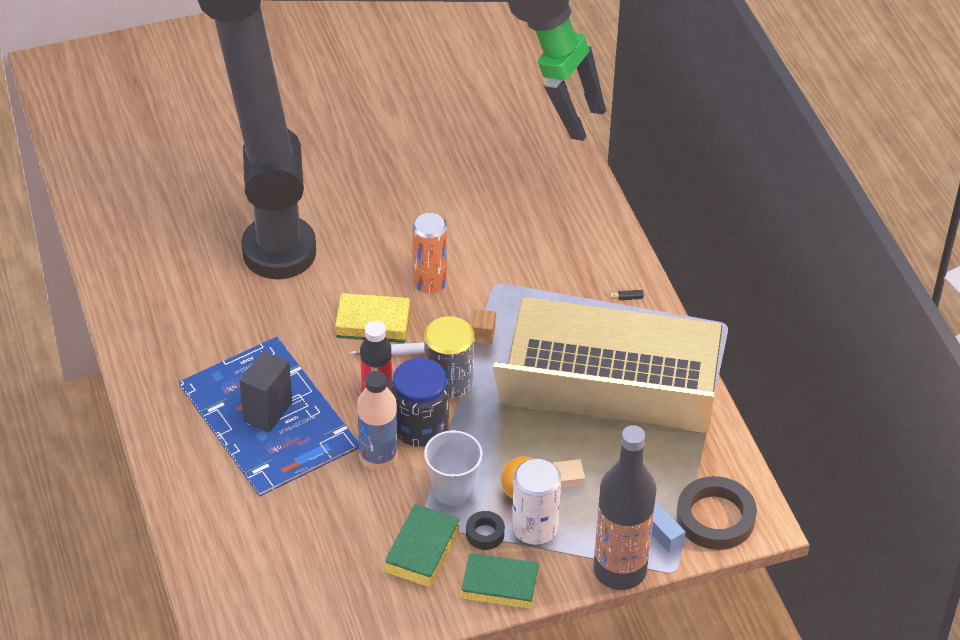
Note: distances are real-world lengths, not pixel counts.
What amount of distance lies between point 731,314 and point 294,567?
1.224m

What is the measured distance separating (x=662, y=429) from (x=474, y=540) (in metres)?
0.354

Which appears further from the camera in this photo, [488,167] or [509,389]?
[488,167]

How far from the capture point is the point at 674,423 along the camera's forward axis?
3.380 m

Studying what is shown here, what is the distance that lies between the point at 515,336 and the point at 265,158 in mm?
467

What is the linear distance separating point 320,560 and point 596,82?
0.836 metres

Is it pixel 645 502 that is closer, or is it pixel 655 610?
pixel 645 502

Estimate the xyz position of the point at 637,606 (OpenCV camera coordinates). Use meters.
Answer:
(0.292, 0.531, 4.247)

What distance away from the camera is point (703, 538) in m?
3.247

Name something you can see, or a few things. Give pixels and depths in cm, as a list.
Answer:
- sponge (500, 580): 319.2 cm
- block (667, 530): 324.2 cm

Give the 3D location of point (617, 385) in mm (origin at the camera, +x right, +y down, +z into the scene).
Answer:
(194, 92, 3230)

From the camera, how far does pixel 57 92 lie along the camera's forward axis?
3875 mm

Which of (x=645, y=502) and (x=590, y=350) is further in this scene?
(x=590, y=350)

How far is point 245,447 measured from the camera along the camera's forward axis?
3361mm

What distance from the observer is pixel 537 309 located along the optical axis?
3.543 meters

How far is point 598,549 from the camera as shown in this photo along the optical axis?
3.177 meters

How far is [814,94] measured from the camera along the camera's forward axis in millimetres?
5179

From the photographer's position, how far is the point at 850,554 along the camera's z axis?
3.860m
